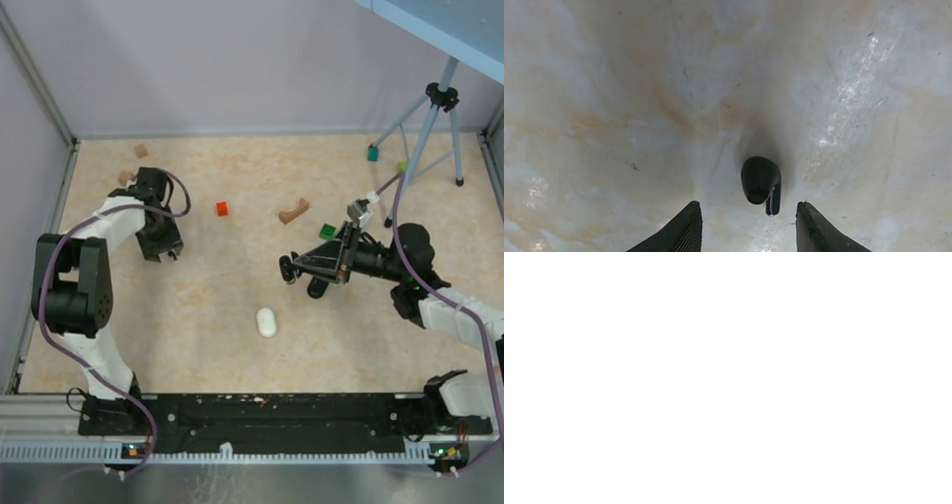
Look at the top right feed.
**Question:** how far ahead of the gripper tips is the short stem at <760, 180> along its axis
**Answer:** 6 millimeters.

